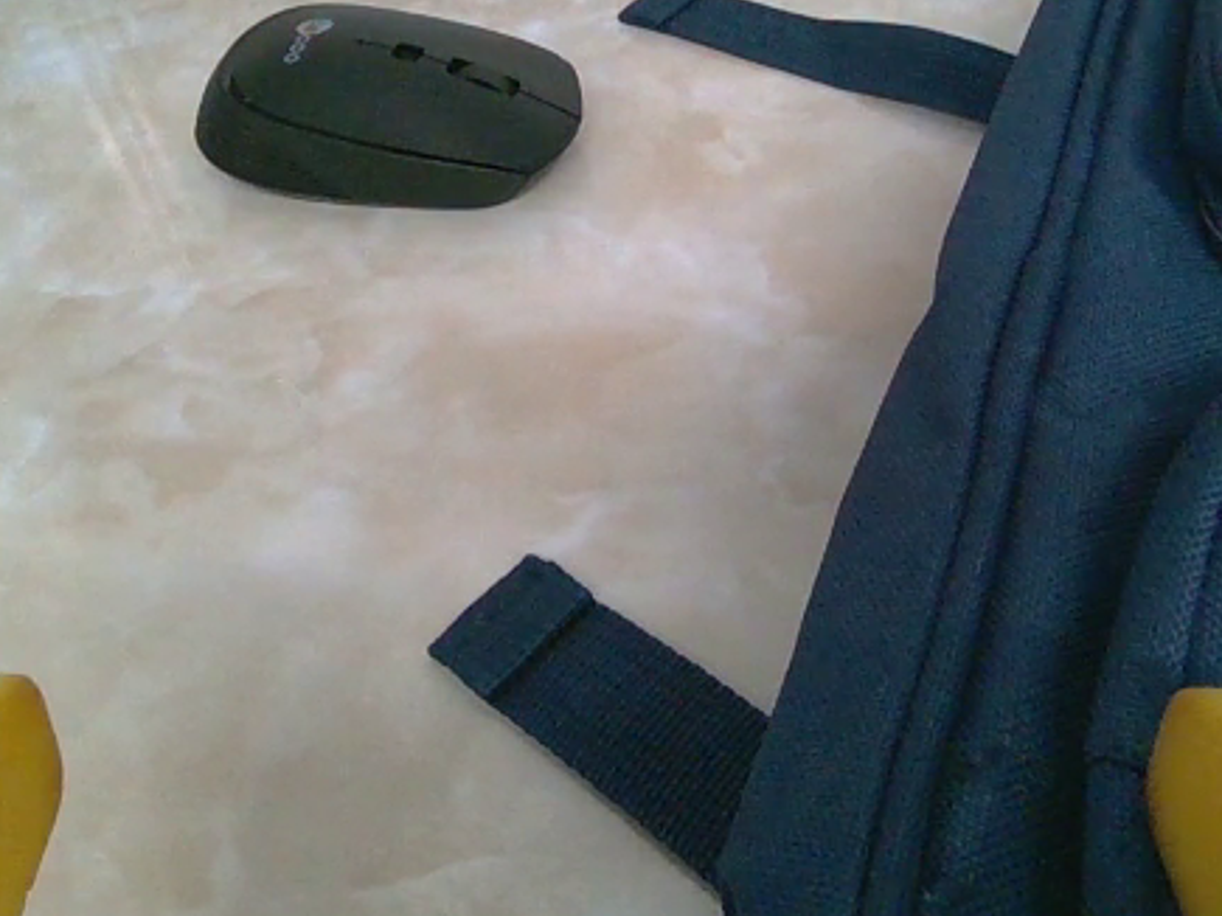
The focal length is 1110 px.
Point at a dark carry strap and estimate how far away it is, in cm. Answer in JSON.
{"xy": [639, 720], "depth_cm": 17.2}
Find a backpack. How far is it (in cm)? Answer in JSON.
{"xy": [1186, 442], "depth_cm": 12.7}
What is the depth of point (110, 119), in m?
0.31
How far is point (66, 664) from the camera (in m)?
0.19
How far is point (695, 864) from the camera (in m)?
0.16
